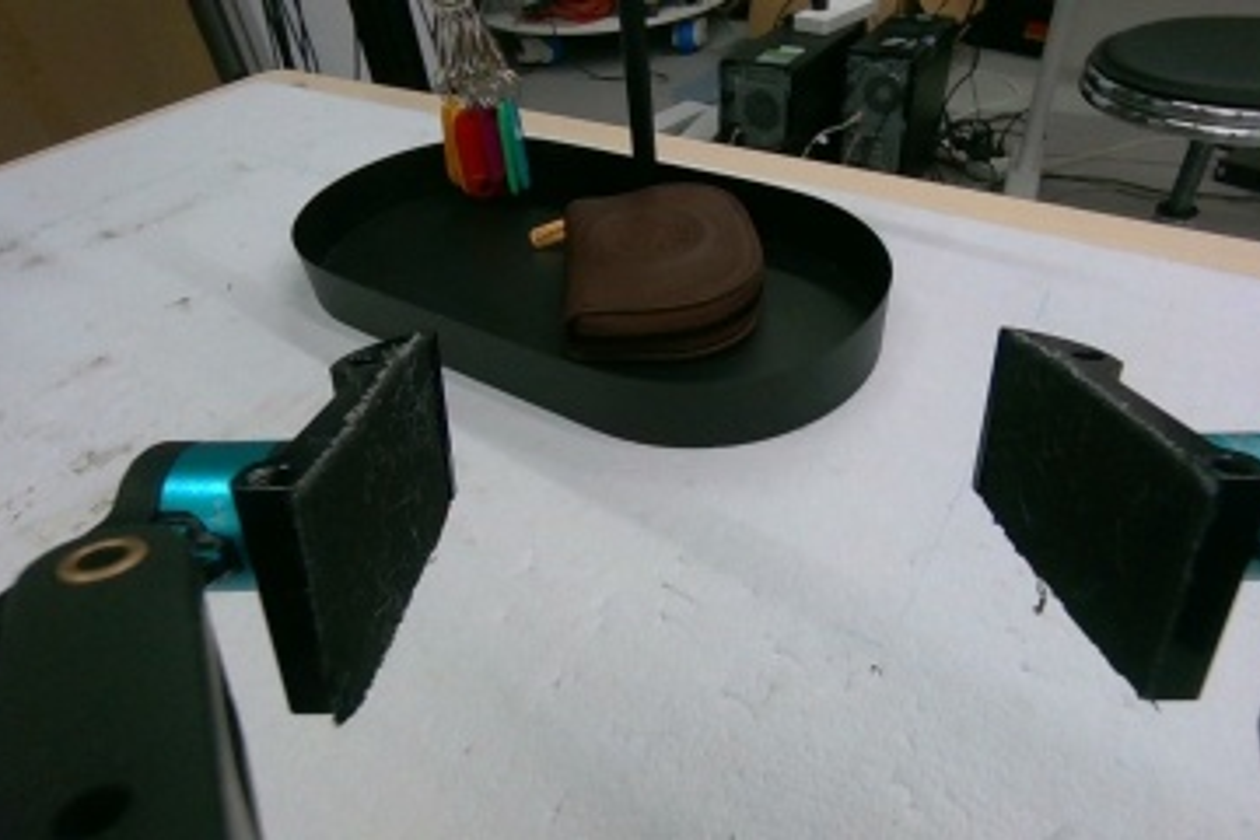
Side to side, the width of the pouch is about 3.2 inches.
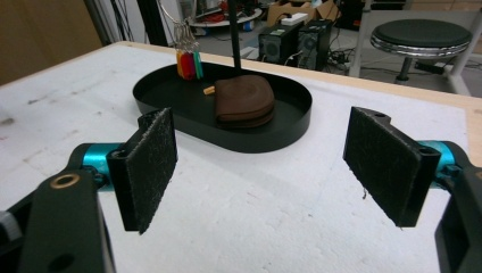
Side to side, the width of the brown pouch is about 3.3 inches.
